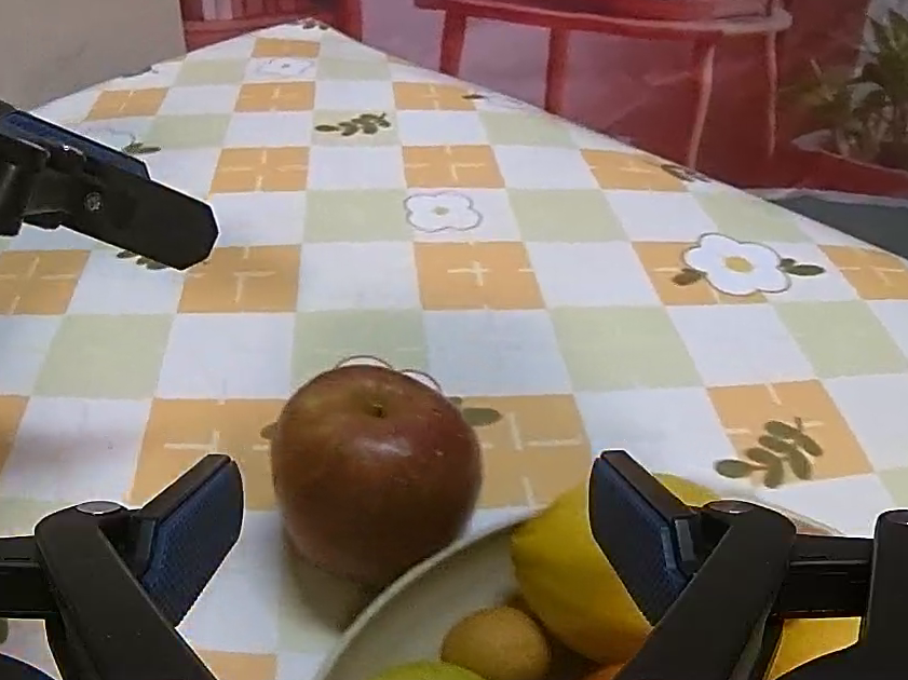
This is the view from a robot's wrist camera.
### Versus the lemon at (x=579, y=578), is the reddish-brown apple at (x=379, y=475) further right or further left in the image?
Left.

### I need to know whether the reddish-brown apple at (x=379, y=475) is narrow enough for fingers that open to 3 cm. Is it?
Nope.

### Toward the reddish-brown apple at (x=379, y=475) in the image: is the lemon at (x=579, y=578) moved up or down?
Up.

### Given that the lemon at (x=579, y=578) won't move, must the pale bowl at (x=411, y=588) go left or right to reach it?
Right.

### Starting at the pale bowl at (x=411, y=588) in the picture, would you move down or up to reach the reddish-brown apple at (x=379, y=475)?
Up.

